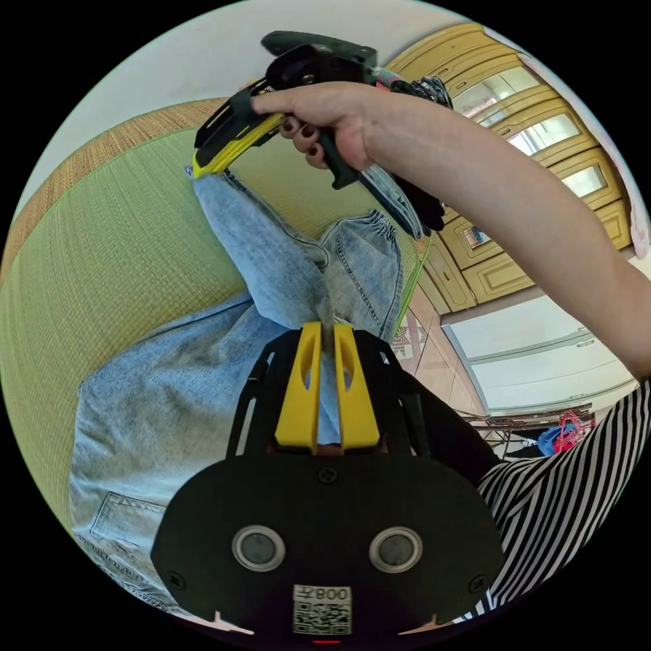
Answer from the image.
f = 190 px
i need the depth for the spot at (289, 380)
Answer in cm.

8.4 centimetres from the camera.

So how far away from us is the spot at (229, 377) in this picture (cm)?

It's about 18.0 centimetres away.

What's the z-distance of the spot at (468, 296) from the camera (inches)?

I'd estimate 53.6 inches.

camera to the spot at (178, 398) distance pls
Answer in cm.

That's 14.9 centimetres.

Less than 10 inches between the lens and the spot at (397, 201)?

No

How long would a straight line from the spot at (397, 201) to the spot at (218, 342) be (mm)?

roughly 567 millimetres

